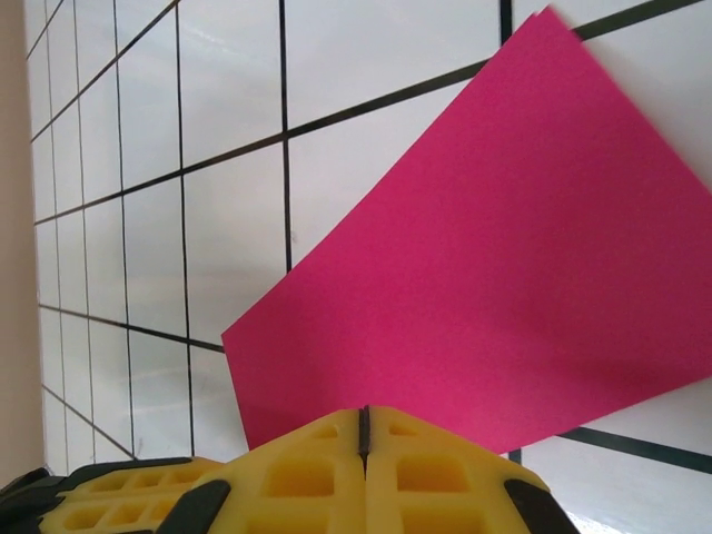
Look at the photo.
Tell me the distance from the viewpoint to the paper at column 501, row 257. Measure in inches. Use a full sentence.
The range from the camera to the paper at column 501, row 257 is 4.9in.
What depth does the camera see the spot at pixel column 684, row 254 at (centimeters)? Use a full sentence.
The spot at pixel column 684, row 254 appears at a camera distance of 9.5cm.
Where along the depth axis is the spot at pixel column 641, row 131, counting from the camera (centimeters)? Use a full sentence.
The spot at pixel column 641, row 131 has a depth from the camera of 9.9cm.
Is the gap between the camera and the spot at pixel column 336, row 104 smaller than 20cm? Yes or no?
Yes
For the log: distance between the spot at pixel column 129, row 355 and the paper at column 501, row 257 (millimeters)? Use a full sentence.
The distance from the spot at pixel column 129, row 355 to the paper at column 501, row 257 is 304mm.
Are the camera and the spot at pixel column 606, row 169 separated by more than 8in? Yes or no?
No
